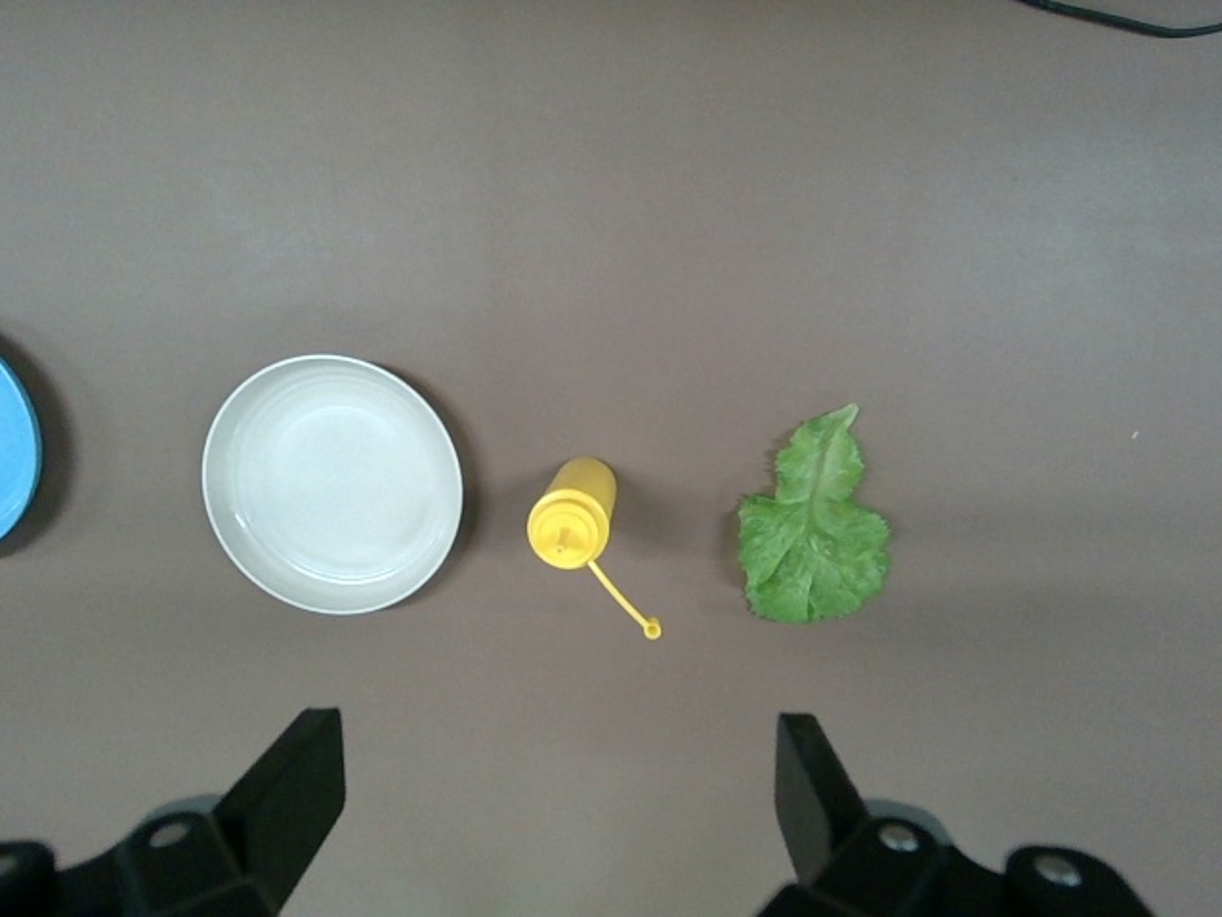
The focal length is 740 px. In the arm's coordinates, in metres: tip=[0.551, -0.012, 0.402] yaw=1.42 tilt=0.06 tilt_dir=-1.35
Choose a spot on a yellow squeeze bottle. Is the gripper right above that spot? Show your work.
Yellow squeeze bottle: pixel (569, 516)
Going straight down, the gripper lands at: (624, 467)
Offset right in the picture ≈ -0.026 m
Offset up in the picture ≈ -0.006 m
Picture right, in the arm's axes = (cos(yaw), sin(yaw)) = (cos(1.42), sin(1.42)) = (0.150, 0.989)
Picture up, in the arm's axes = (-sin(yaw), cos(yaw)) = (-0.989, 0.150)
Move = offset right × picture right + offset up × picture up = -0.026 × (0.150, 0.989) + (-0.006) × (-0.989, 0.150) = (0.002, -0.027) m
New position = tip + move = (0.551, -0.012) + (0.002, -0.027) = (0.553, -0.039) m
Distance to move = √(0.002² + (-0.027)²) = 0.027 m
Lined up (within 0.02 m)? 0.027 ≥ 0.02, so no
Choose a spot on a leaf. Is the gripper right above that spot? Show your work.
Leaf: pixel (812, 549)
Going straight down, the gripper lands at: (624, 467)
Offset right in the picture ≈ 0.140 m
Offset up in the picture ≈ -0.060 m
Picture right, in the arm's axes = (cos(yaw), sin(yaw)) = (cos(1.42), sin(1.42)) = (0.150, 0.989)
Picture up, in the arm's axes = (-sin(yaw), cos(yaw)) = (-0.989, 0.150)
Move = offset right × picture right + offset up × picture up = 0.140 × (0.150, 0.989) + (-0.060) × (-0.989, 0.150) = (0.080, 0.129) m
New position = tip + move = (0.551, -0.012) + (0.080, 0.129) = (0.631, 0.117) m
Distance to move = √(0.080² + 0.129²) = 0.152 m
Lined up (within 0.02 m)? 0.152 ≥ 0.02, so no
